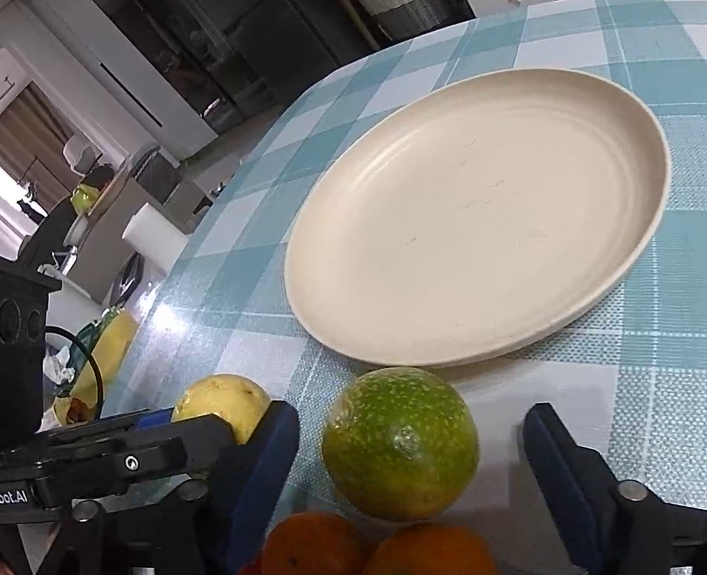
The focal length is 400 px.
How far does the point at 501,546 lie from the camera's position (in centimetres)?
10.3

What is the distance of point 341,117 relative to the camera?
387mm

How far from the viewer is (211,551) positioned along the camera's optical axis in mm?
64

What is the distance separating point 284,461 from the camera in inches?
4.04

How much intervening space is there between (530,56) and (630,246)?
23.5cm

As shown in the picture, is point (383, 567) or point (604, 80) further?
point (604, 80)

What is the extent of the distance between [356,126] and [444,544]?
1.113 ft

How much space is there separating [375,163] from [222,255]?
165mm

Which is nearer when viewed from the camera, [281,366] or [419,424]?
[419,424]

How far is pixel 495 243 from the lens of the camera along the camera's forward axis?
0.17 m

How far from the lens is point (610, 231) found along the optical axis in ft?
0.45

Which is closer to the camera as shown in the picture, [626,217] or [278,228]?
[626,217]

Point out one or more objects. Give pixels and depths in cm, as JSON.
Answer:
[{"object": "speckled green fruit", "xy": [401, 444], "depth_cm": 10.3}, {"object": "cream plate", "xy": [482, 218], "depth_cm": 18.3}]

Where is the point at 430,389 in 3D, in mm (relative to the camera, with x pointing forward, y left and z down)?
(117, -23, 31)

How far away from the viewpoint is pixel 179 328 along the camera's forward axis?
1.043 ft

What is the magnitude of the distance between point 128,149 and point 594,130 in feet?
12.28

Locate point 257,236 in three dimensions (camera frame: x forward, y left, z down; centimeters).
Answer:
(31.9, 7.8, -4.2)

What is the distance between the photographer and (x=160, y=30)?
6.910 ft
